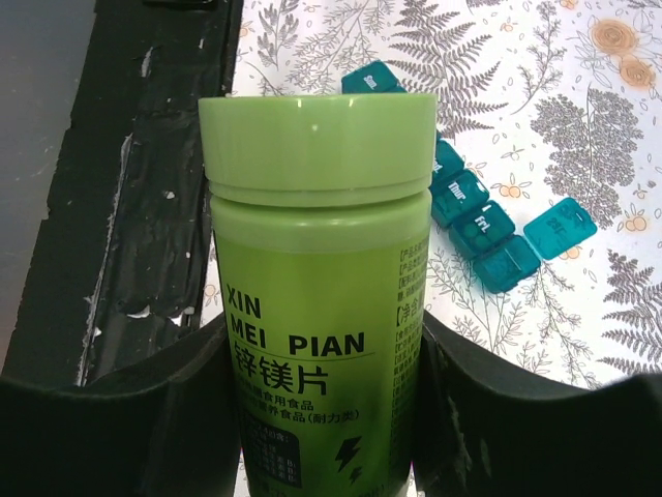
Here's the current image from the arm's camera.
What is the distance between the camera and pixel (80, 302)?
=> 28.8 cm.
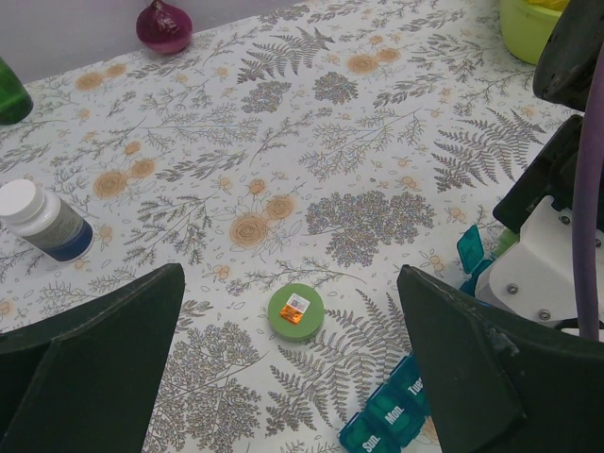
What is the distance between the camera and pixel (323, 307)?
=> 32.3 cm.
